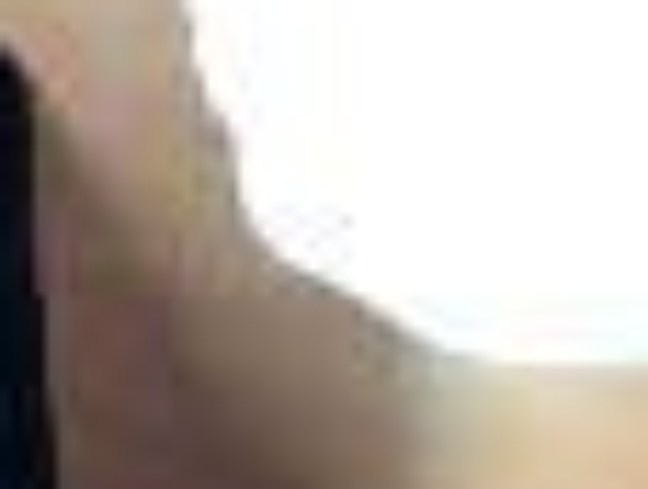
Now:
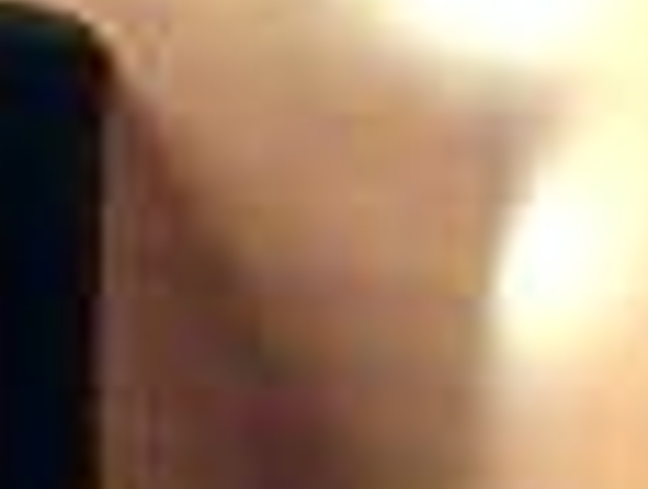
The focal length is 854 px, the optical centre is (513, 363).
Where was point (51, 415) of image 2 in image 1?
[5, 430]
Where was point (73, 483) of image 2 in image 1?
out of view
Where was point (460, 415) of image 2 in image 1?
[385, 424]
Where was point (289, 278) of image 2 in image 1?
[213, 289]
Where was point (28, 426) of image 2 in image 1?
out of view
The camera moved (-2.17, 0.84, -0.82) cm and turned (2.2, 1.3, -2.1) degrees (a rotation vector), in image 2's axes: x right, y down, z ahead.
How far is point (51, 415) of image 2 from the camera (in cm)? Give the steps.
Match in image 1: (5, 430)
Lens distortion: too large to triangulate
Depth ≈ 25.6 cm
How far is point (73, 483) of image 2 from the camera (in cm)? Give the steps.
Match in image 1: out of view, so can't triangulate
Depth ≈ 27.6 cm
